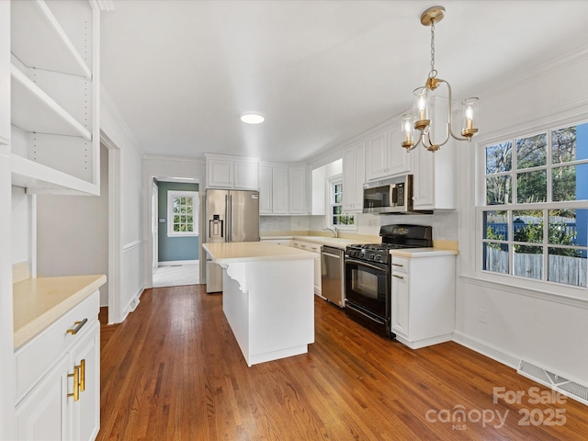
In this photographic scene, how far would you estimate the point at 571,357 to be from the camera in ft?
6.61

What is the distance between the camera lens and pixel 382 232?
12.2 feet

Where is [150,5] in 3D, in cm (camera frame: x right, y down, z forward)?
(-79, -118, 152)

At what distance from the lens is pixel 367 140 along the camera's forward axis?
369 centimetres

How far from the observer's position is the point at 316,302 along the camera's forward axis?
414 centimetres

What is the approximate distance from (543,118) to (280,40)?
6.90 feet

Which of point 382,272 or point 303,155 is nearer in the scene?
point 382,272

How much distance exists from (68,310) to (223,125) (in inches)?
108

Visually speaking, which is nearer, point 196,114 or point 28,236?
point 28,236

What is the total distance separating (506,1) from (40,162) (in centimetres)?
268

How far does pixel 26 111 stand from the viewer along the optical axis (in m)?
1.21

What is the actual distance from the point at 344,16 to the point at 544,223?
2.20 metres

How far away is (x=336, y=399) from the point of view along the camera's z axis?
190 cm

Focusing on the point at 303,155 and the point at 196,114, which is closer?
the point at 196,114

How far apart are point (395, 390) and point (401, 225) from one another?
1941 millimetres

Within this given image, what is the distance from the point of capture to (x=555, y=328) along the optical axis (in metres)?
2.10

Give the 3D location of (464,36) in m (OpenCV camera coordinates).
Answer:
(1.10, -1.18, 1.78)

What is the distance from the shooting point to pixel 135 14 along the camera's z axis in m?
1.59

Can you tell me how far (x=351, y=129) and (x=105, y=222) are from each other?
361cm

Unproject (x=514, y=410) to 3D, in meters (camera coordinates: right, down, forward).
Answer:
(1.43, 1.24, 1.81)

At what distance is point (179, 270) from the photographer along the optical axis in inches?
264

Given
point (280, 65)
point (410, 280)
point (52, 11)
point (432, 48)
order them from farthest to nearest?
point (410, 280), point (280, 65), point (432, 48), point (52, 11)

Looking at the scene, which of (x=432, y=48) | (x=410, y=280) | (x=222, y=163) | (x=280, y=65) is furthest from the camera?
(x=222, y=163)
